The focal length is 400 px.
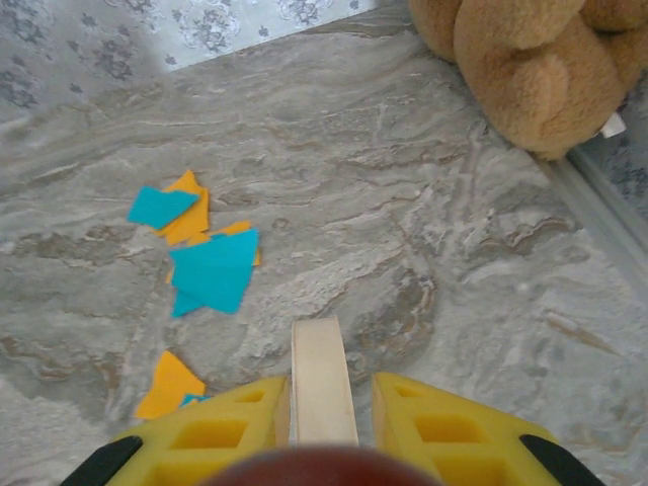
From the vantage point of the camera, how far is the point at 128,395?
29.2cm

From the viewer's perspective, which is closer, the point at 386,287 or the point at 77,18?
the point at 386,287

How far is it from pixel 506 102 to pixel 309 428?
30.9 cm

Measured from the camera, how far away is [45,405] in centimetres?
29.6

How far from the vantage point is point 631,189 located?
1.072ft

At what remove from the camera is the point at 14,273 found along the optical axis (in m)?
0.36

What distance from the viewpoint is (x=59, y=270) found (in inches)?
13.97

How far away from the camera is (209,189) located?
0.38m

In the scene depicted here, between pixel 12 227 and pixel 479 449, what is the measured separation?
468mm

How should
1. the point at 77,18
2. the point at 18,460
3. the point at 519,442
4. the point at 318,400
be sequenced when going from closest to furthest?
1. the point at 519,442
2. the point at 318,400
3. the point at 18,460
4. the point at 77,18

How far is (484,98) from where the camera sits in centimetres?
34.3

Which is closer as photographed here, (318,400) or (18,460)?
(318,400)

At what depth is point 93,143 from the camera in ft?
1.42

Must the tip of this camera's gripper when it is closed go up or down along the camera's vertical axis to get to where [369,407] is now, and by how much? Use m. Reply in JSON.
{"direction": "down", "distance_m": 0.076}

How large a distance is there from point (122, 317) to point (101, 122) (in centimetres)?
25.1

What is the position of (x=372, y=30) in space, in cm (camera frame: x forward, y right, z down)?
(46.9, 5.6, -25.4)

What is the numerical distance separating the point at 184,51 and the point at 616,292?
1.624ft

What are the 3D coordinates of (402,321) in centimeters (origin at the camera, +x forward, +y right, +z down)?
(29.5, 5.7, 5.8)

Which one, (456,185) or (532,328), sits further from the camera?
(456,185)

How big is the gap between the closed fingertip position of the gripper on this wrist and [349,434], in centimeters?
1.1

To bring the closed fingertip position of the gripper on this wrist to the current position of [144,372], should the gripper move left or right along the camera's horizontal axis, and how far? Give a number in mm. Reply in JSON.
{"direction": "left", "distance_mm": 139}

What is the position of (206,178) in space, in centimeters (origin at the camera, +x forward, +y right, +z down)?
(38.7, -11.7, -6.3)

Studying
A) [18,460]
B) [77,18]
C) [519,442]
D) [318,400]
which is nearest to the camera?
[519,442]

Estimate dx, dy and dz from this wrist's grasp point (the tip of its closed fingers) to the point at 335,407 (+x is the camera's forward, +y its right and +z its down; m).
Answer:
(0.004, 0.001, 0.005)

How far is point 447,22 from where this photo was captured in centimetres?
36.7

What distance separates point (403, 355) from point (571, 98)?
0.23 meters

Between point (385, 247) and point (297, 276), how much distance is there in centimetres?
7.6
